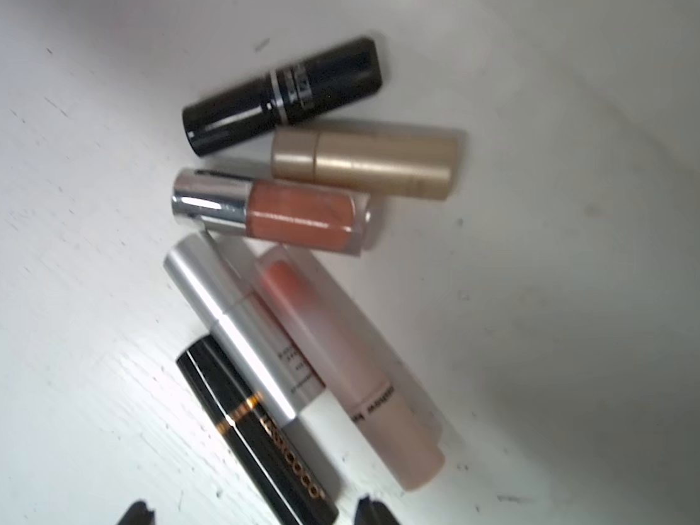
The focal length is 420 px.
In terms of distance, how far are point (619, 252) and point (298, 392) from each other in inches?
4.55

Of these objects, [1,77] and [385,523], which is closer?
[385,523]

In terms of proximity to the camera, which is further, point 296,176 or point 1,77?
point 1,77

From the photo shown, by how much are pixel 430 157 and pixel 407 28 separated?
0.056 meters

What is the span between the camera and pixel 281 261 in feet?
0.525

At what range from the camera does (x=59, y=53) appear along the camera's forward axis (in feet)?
0.605

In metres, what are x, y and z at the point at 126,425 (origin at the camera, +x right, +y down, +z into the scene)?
(-0.098, 0.067, 0.167)

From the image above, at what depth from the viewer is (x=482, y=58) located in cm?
17.5

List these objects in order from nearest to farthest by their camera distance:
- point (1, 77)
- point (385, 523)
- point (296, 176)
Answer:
point (385, 523) < point (296, 176) < point (1, 77)

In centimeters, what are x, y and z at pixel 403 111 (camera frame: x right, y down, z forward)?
(1.8, -5.4, 17.5)

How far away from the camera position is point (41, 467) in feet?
0.546

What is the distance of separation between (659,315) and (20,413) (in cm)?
25.7

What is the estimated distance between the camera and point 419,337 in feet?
0.549

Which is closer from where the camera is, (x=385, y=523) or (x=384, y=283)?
(x=385, y=523)

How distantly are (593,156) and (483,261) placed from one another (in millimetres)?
48

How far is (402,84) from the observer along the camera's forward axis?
0.577ft

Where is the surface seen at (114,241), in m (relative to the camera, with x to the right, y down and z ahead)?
(-0.107, -0.009, 0.175)

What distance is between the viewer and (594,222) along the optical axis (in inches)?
6.61

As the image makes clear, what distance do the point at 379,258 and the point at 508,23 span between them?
0.091 metres

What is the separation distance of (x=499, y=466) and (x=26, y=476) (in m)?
0.202

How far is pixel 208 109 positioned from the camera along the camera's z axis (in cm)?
16.0

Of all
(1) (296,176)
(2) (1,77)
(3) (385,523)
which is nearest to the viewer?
(3) (385,523)

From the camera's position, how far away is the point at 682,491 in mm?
160
